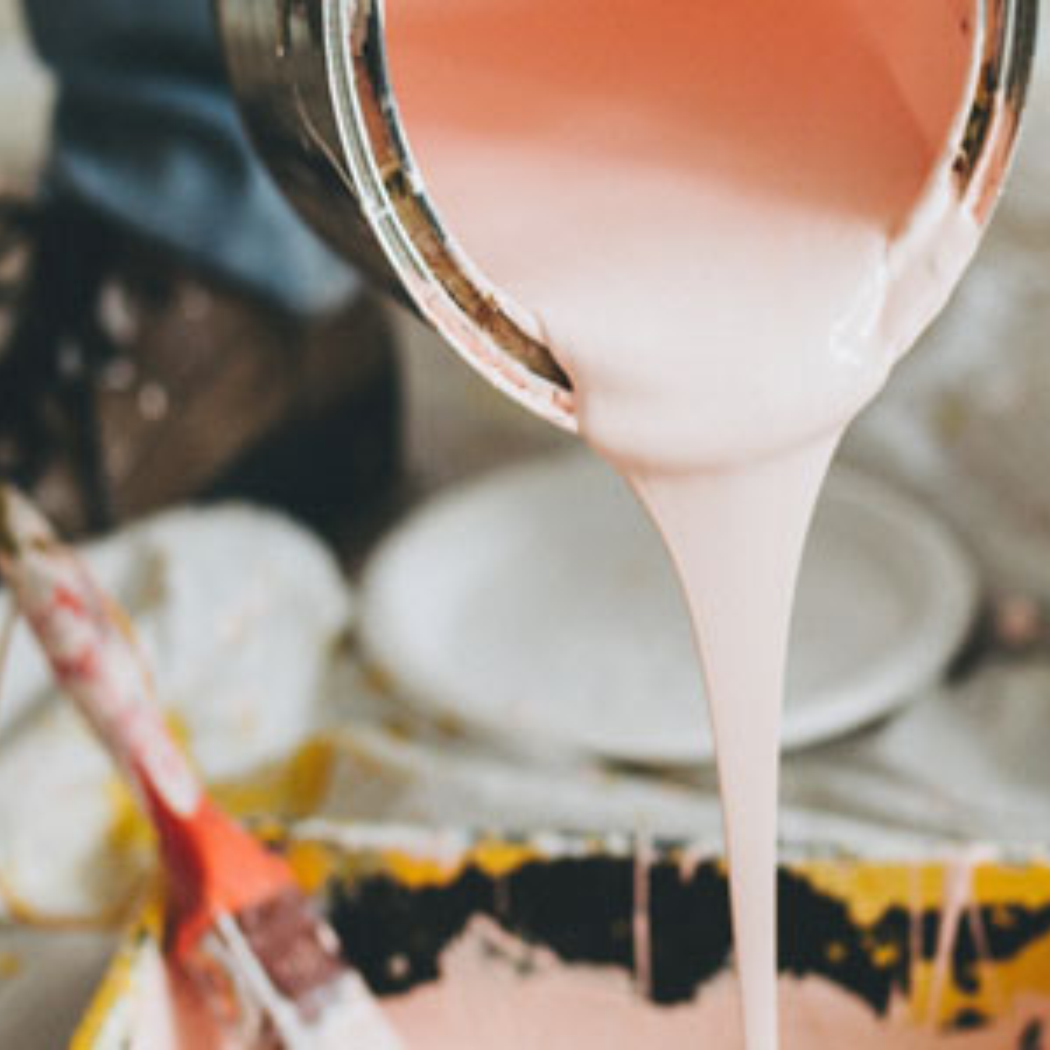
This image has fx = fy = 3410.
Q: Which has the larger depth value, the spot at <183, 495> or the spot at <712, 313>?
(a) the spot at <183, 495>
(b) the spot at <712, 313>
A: a
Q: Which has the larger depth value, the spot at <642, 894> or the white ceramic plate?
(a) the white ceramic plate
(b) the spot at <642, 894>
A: a
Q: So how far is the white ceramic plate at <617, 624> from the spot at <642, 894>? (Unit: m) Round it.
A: 0.3m.
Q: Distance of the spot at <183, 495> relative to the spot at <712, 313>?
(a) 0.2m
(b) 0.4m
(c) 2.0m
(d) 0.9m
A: b
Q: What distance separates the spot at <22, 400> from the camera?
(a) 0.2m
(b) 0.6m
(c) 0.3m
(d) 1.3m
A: d
